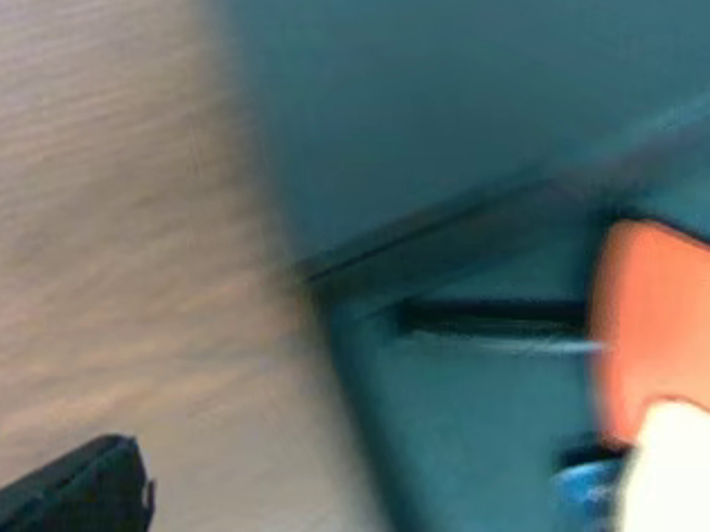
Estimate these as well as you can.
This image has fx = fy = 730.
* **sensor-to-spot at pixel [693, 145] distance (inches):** 8
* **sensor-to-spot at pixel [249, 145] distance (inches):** 12
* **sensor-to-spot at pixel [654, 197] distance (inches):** 10
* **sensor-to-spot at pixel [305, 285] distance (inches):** 8
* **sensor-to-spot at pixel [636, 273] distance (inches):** 9
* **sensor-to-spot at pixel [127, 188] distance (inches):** 12
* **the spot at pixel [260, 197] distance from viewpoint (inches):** 12
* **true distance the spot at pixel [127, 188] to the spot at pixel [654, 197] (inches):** 8
